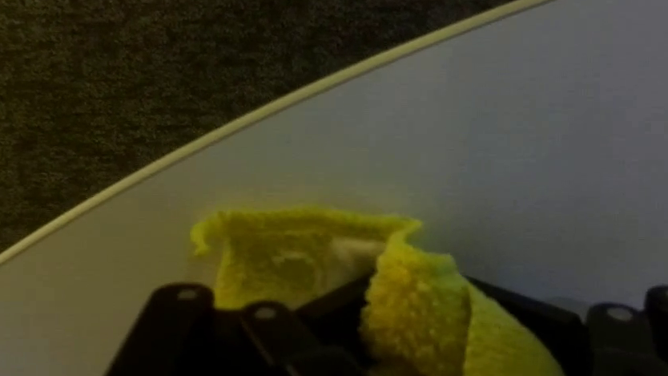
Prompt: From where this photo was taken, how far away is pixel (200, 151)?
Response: Roughly 156mm

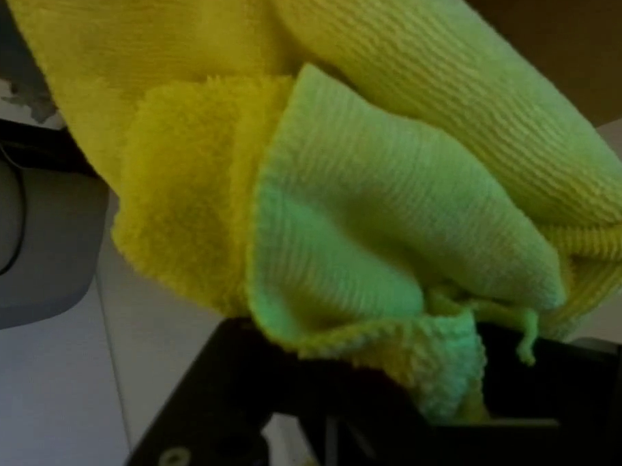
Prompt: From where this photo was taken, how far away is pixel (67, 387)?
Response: Roughly 1044mm

